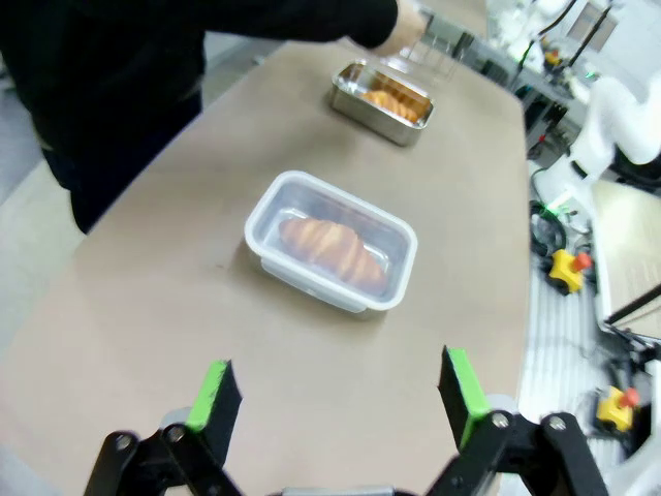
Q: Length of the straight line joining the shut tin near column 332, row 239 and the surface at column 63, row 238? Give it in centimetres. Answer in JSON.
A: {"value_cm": 131.5}
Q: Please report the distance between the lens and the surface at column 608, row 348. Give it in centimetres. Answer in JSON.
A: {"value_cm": 74.3}
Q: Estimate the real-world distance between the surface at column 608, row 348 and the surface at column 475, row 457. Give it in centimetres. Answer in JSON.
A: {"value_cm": 96.2}
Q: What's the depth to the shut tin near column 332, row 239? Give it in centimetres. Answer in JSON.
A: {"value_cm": 44.7}
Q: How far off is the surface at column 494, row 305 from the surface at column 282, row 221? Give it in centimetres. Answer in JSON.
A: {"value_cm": 33.4}
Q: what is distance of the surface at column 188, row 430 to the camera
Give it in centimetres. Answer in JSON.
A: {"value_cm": 9.4}
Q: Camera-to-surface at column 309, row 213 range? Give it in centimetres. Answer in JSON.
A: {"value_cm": 49.2}
